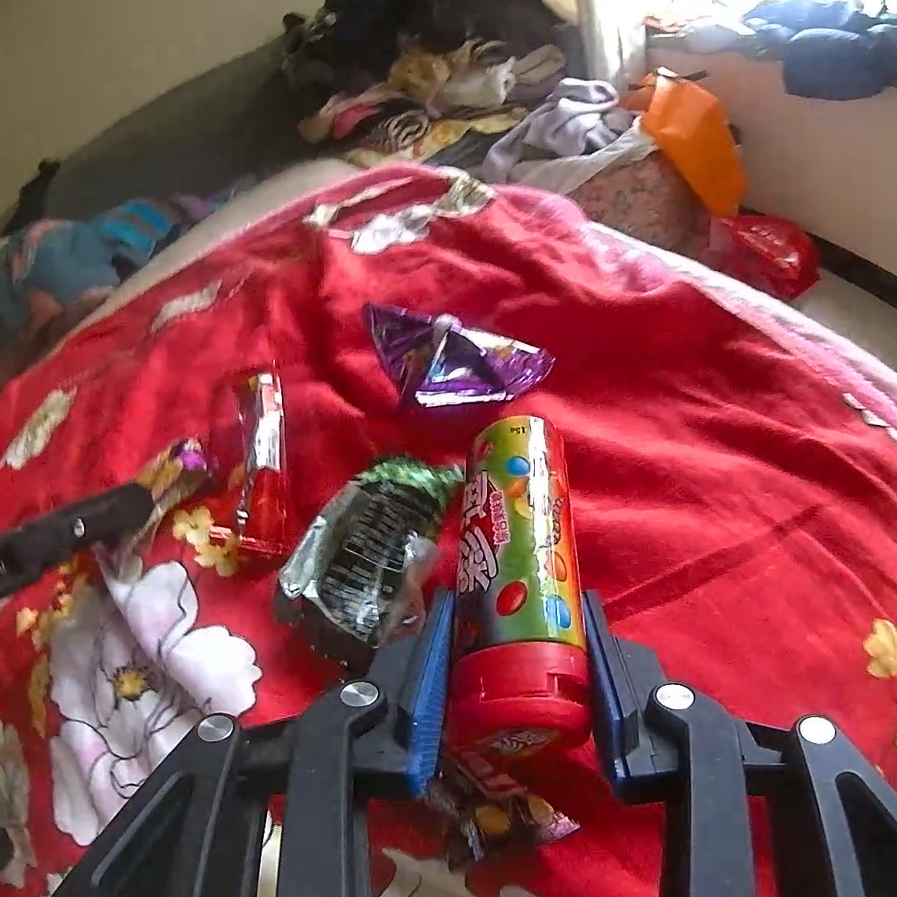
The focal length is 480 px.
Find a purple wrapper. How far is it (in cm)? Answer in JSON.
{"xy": [454, 355], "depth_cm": 18.5}
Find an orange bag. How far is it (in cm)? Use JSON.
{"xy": [693, 143], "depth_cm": 99.7}
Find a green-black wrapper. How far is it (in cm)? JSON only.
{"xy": [371, 559], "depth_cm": 14.6}
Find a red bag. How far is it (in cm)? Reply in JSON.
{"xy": [764, 249], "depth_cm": 105.8}
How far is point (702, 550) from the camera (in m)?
0.145
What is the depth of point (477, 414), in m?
0.190
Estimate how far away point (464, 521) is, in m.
0.128
